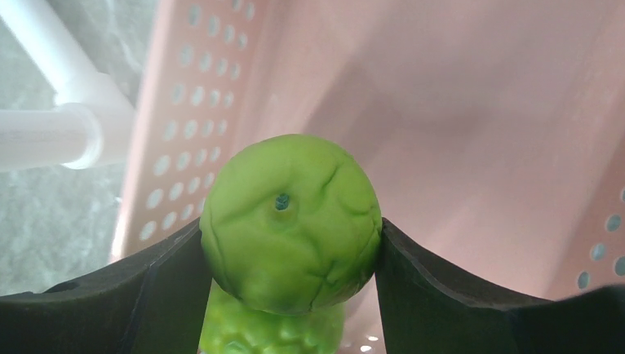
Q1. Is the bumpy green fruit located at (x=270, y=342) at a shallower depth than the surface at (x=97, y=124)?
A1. yes

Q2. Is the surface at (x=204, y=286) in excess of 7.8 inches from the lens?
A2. no

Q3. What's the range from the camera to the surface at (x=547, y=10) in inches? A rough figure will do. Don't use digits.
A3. seven inches

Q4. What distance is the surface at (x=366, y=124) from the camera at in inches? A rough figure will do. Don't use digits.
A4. eight inches

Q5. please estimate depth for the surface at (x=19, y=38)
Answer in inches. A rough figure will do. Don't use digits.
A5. eight inches

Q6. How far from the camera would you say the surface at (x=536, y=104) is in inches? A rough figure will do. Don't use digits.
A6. seven inches

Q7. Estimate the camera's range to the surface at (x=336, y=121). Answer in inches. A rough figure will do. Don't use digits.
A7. eight inches

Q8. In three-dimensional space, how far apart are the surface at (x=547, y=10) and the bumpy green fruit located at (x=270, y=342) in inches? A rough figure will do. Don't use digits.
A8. eight inches

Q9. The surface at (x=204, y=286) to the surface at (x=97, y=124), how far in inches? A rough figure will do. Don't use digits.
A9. four inches

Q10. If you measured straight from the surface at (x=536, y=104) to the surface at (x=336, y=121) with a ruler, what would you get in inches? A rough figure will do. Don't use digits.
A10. four inches

